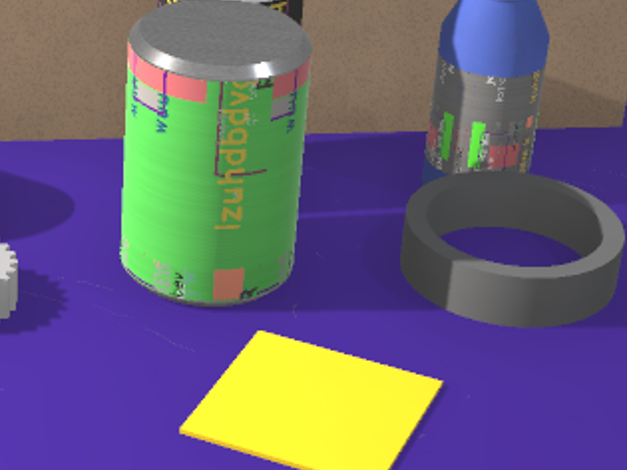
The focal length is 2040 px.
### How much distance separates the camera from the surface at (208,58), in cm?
79.7 cm

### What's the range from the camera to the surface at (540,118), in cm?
101.5 cm

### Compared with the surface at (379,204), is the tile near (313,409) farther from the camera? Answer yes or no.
No

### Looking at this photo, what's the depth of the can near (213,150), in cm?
80.6 cm

